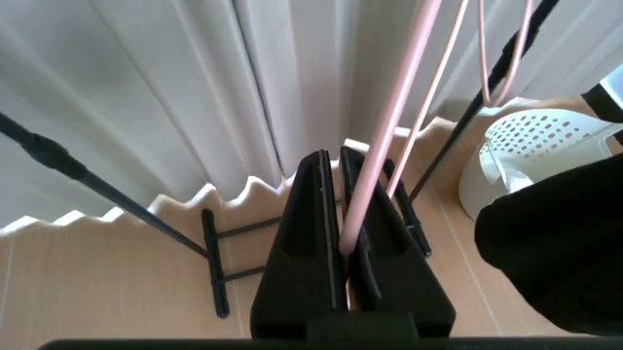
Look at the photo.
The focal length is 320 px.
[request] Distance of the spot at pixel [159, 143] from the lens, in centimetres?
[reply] 90.9 centimetres
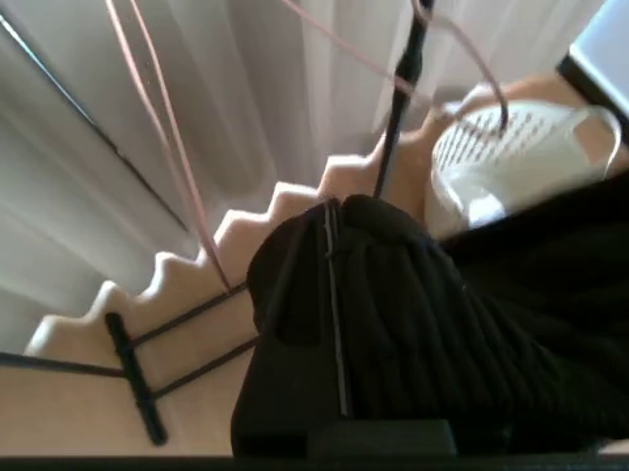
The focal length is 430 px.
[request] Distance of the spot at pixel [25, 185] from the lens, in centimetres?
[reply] 76.0 centimetres
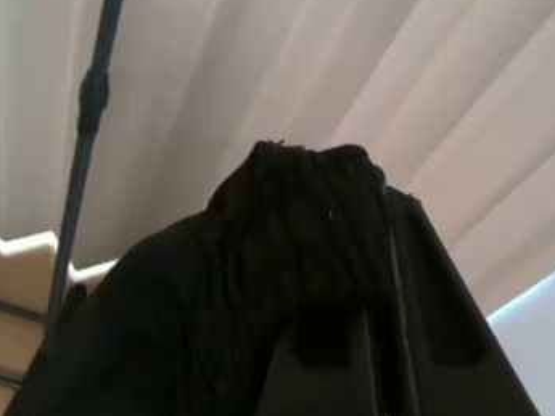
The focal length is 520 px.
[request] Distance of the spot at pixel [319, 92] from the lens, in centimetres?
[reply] 94.8 centimetres
